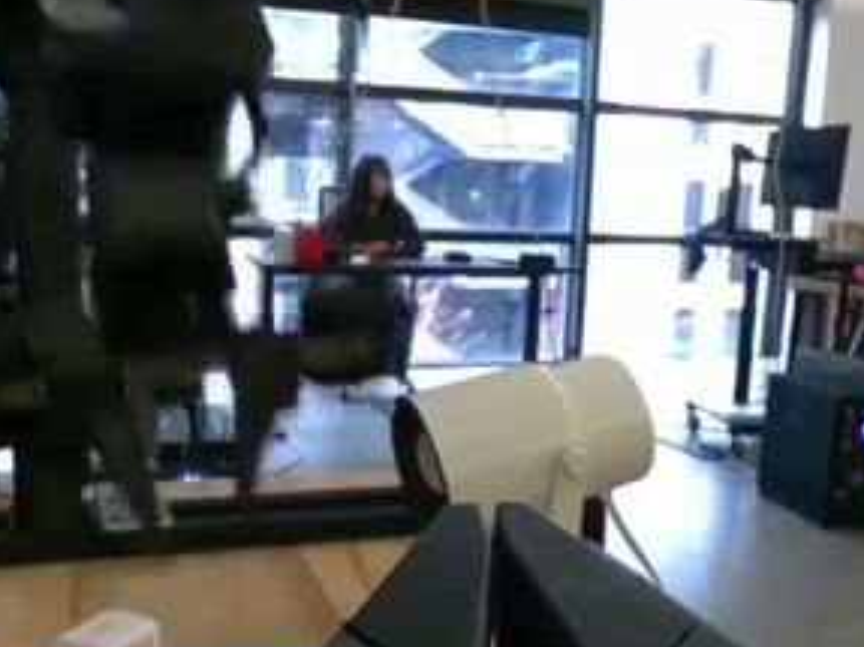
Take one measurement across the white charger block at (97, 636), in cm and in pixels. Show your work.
True span ≈ 5.1 cm
Opposite edges: (61, 636), (158, 636)
Span in pixels = 158 - 61 = 97 px
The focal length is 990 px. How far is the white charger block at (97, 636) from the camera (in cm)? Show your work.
Distance from the camera = focal length × true span / span in pixels = 990 × 5.1 / 97 = 52.1 cm
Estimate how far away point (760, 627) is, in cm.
255.5
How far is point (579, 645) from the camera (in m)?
0.073
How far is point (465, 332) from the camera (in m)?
4.475
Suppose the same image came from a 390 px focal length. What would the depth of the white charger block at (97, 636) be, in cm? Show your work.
Distance from the camera = focal length × true span / span in pixels = 390 × 5.1 / 97 = 20.5 cm
